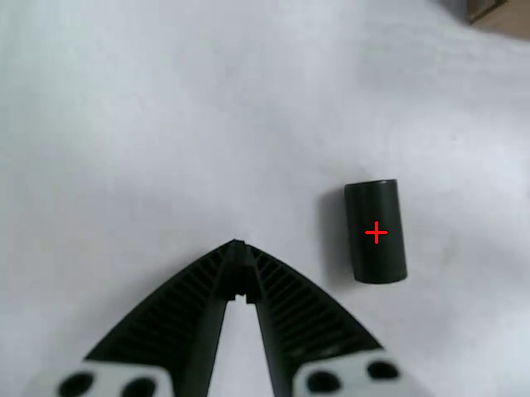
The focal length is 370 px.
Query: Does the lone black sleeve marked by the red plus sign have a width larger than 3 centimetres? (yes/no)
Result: no
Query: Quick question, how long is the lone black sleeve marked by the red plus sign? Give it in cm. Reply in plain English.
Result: End to end, the lone black sleeve marked by the red plus sign spans about 3.5 centimetres.
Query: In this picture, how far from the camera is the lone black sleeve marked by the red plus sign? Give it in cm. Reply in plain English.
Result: The depth at the lone black sleeve marked by the red plus sign is 12.7 centimetres.
